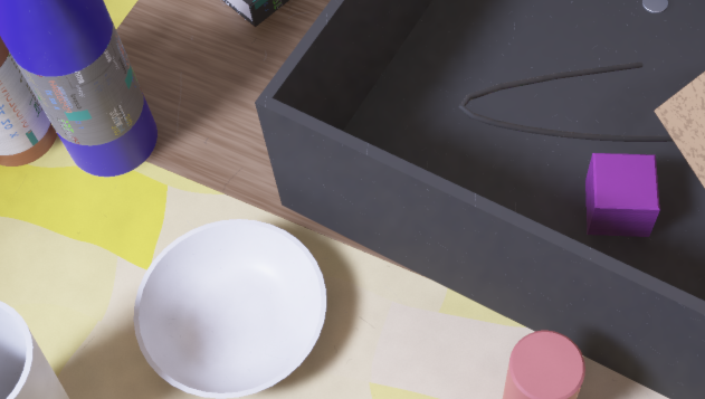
### Depth estimate for the coin located at (655,2), please. [millimeters] Just the number.
743

### Camera distance of the cylinder located at (542,386) (millimeters)? Just the number.
541

### Quick one: depth of the spot at (563,183) (millimeters)? Just the number.
680

### Hey, which is nearer the camera, the spot at (369,248) or the spot at (701,371)?
spot at (701,371)

### Estimate the distance between the camera and the spot at (567,190). [millimeters] Just the number.
678

### Calculate the distance from the spot at (460,144) to the cylinder located at (542,386). [millimeters] Just the number.
208

### Determine whether the spot at (131,44) is positioned at a distance of less than 1400 mm from the camera.
yep

### What's the camera depth reading for the spot at (460,144) (millimeters)? Just the number.
700

